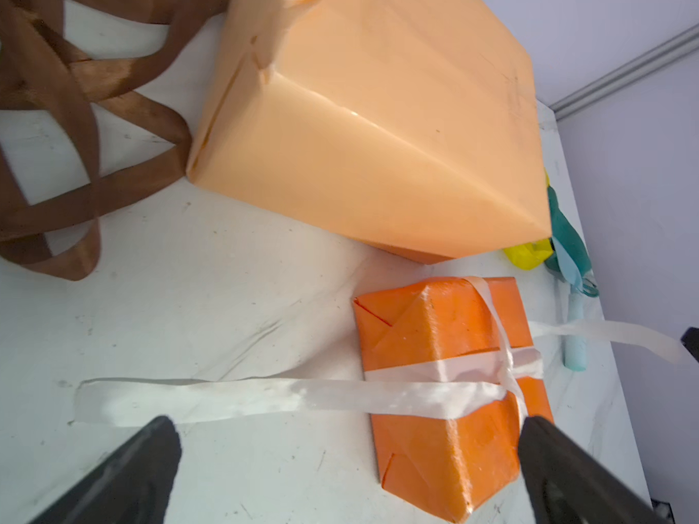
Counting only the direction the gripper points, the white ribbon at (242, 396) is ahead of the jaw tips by 9.4 centimeters.
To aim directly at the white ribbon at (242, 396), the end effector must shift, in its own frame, down.
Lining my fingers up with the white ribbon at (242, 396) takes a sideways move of 7.2 centimeters left.
